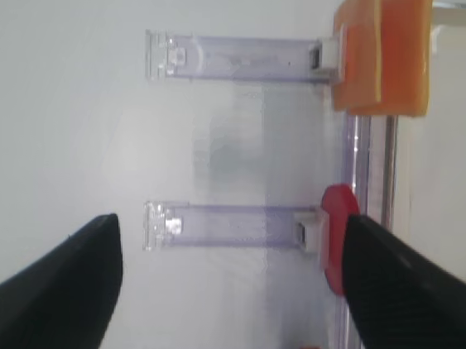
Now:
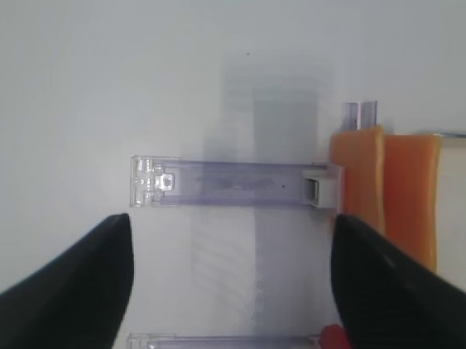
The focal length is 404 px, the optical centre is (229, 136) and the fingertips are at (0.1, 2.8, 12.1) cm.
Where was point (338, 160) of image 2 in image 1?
[341, 25]
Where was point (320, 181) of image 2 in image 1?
[323, 44]
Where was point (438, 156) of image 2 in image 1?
out of view
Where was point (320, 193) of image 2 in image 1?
[323, 56]
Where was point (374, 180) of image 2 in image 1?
[373, 22]
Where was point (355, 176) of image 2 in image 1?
[355, 31]
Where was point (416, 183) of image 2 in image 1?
[411, 24]
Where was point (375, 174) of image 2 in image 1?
[373, 15]
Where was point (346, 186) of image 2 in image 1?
[347, 43]
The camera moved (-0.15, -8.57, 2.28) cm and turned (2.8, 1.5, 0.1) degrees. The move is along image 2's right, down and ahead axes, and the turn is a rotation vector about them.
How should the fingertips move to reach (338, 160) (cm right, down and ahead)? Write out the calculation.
Same point in image 1: (341, 25)
Lens distortion: small
With the camera's turn undone = (341, 25) rotated by (-2.8, -1.5, -0.1) degrees = (328, 46)
Shift in y = 46 - 160 = -114 px
Pixels from centre = 46 - 136 = -90 px
Depth = (focal length · move down - pixels from centre · move ahead) / shift = (404 · (-8.57) - (-90) · 2.28) / (-114) = (-3462.28 - (-205.2)) / (-114) = -3257.08 / (-114) = 28.6 cm
Right of the camera = (x - centre x) · depth / focal length = (338 - 229) · 28.6 / 404 = 7.7 cm
Down from the camera = (y - centre y) · depth / focal length = (160 - 136) · 28.6 / 404 = 1.7 cm
From the fingertips = (right, down, depth) - fingertips = (7.7, 1.7, 28.6) - (0.1, 2.8, 12.1) = (7.6, -1.1, 16.5) cm
Between the fingers? no
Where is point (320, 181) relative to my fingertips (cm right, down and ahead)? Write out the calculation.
Same point in image 1: (323, 44)
Lens distortion: small
With the camera's turn undone = (323, 44) rotated by (-2.8, -1.5, -0.1) degrees = (311, 65)
Shift in y = 65 - 181 = -116 px
Pixels from centre = 65 - 136 = -71 px
Depth = (focal length · move down - pixels from centre · move ahead) / shift = (404 · (-8.57) - (-71) · 2.28) / (-116) = (-3462.28 - (-161.88)) / (-116) = -3300.4 / (-116) = 28.5 cm
Right of the camera = (x - centre x) · depth / focal length = (320 - 229) · 28.5 / 404 = 6.4 cm
Down from the camera = (y - centre y) · depth / focal length = (181 - 136) · 28.5 / 404 = 3.2 cm
From the fingertips = (right, down, depth) - fingertips = (6.4, 3.2, 28.5) - (0.1, 2.8, 12.1) = (6.3, 0.4, 16.4) cm
Between the fingers? no
